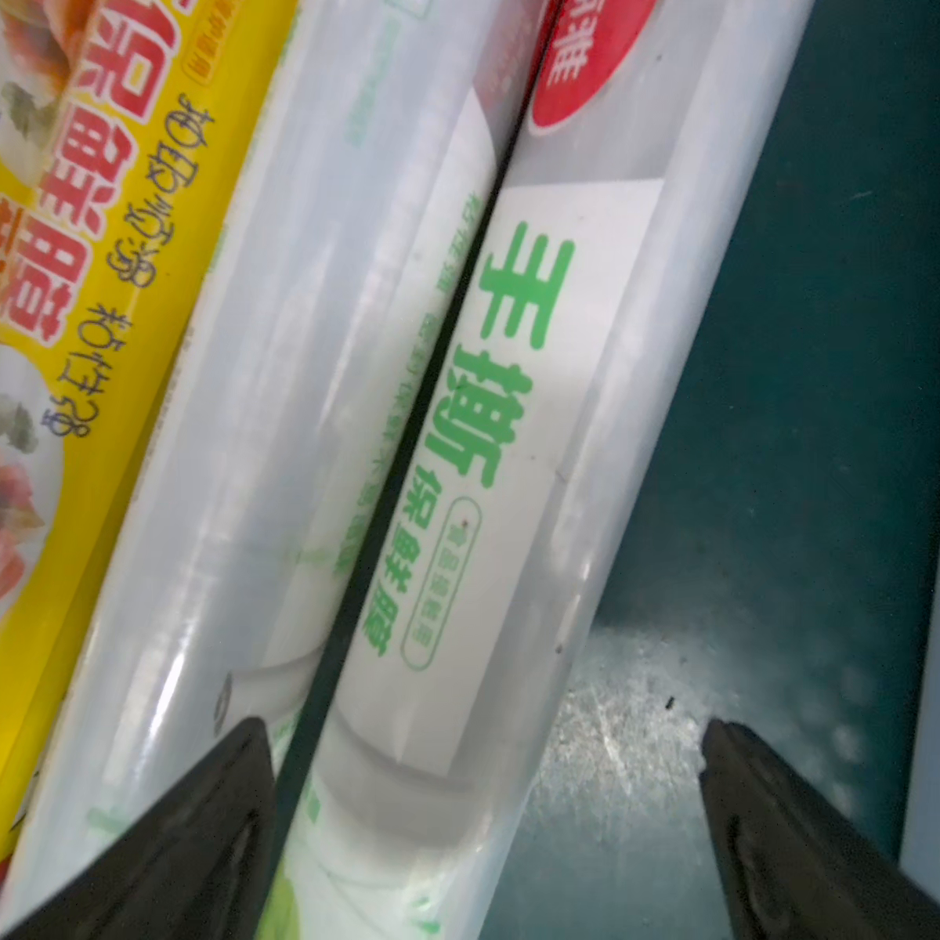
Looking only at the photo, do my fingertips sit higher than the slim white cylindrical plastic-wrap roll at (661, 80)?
No

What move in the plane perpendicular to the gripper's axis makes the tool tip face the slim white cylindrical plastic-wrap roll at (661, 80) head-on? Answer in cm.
Right 2.8 cm, up 10.0 cm

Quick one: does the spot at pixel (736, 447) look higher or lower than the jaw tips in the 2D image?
Higher

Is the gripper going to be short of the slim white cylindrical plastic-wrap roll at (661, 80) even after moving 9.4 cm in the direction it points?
No

